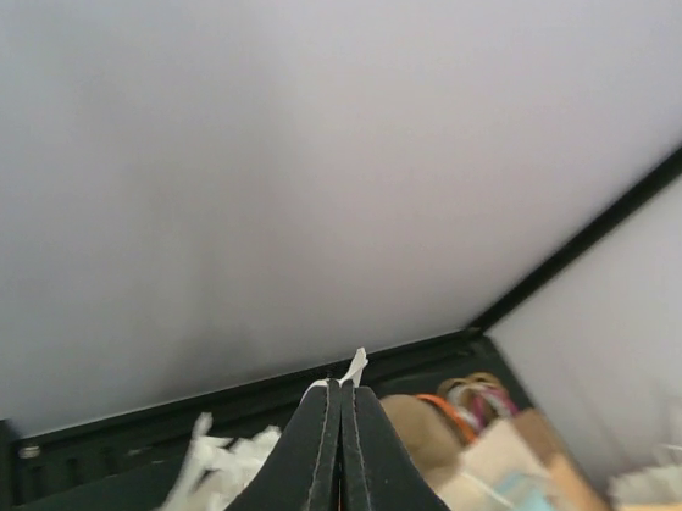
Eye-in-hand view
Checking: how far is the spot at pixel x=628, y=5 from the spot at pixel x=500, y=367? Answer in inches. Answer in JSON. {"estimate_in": 24.9}
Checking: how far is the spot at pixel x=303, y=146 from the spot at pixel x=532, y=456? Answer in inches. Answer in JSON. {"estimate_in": 22.2}
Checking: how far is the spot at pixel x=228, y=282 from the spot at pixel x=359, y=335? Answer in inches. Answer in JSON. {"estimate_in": 11.9}
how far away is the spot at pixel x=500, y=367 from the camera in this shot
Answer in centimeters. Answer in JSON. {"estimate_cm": 84.6}
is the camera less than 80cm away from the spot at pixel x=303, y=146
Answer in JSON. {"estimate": true}
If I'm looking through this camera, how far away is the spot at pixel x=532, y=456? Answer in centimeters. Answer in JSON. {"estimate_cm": 65.6}
